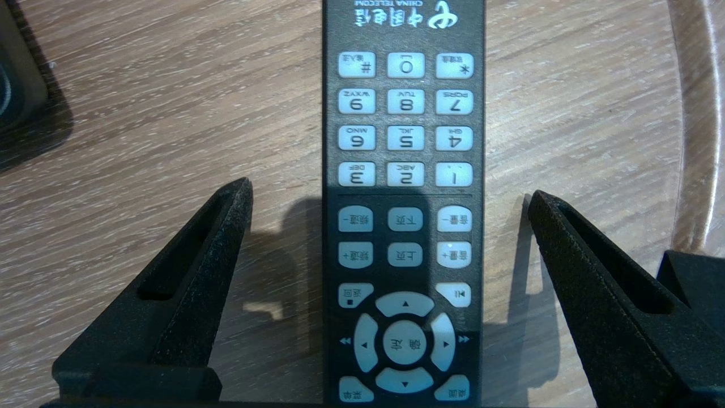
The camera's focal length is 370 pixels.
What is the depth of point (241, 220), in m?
0.11
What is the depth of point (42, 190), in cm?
13.0
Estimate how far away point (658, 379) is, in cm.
6.8
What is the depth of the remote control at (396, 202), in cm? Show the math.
Real size: about 4.9 cm
Opposite edges: (323, 202), (483, 202)
Size in the image = 483 - 323 = 160 px
Depth = focal length * real size / size in the image = 370 * 4.9 / 160 = 11.3 cm
